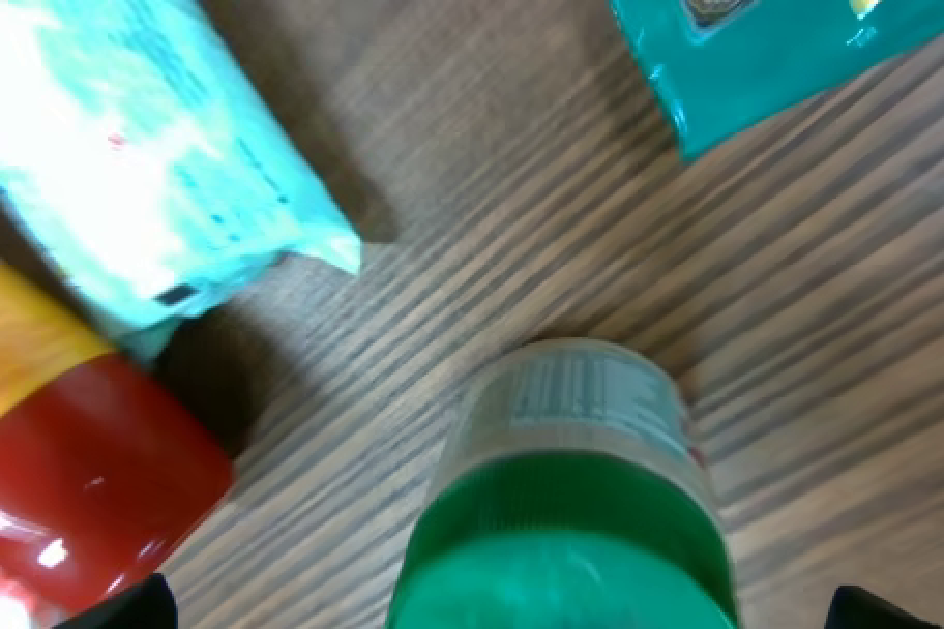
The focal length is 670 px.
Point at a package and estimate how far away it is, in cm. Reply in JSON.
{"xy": [87, 94], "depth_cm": 14.0}
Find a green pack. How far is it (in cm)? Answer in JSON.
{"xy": [738, 58], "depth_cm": 13.7}
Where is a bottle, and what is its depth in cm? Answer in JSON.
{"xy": [61, 462], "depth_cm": 15.9}
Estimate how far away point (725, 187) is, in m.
0.160
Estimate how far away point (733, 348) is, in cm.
17.7
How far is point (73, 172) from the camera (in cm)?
14.6
